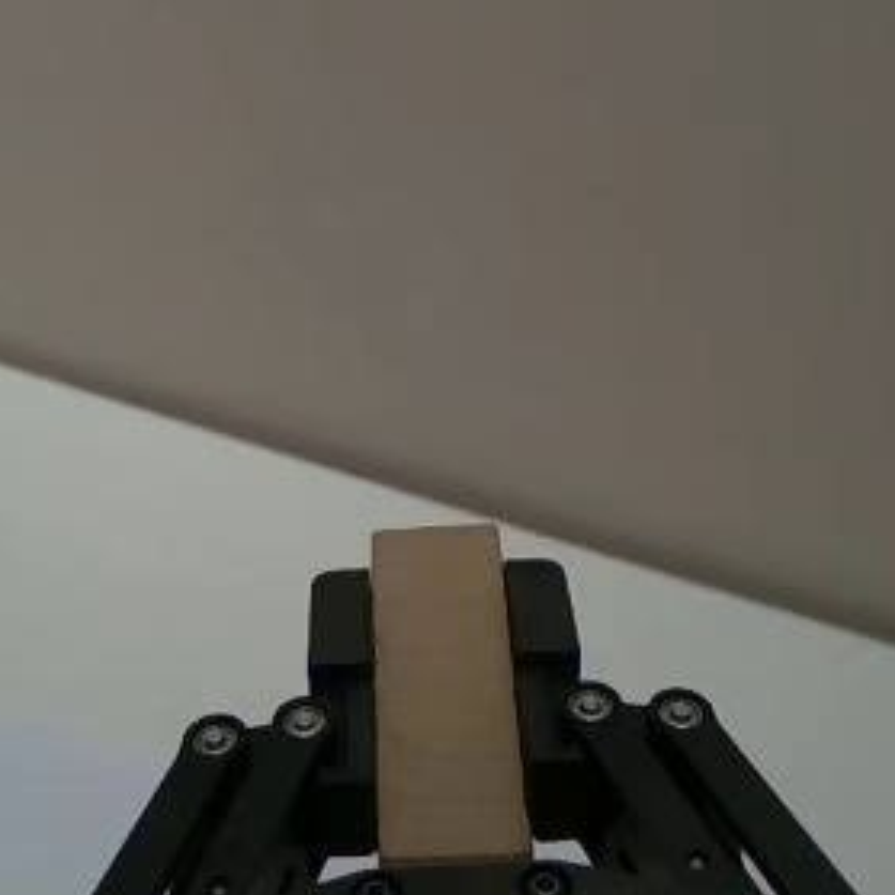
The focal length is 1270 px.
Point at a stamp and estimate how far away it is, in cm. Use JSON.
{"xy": [447, 733], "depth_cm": 14.5}
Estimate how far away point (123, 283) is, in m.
0.462
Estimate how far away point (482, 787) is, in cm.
14.1
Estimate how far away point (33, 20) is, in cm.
43.6
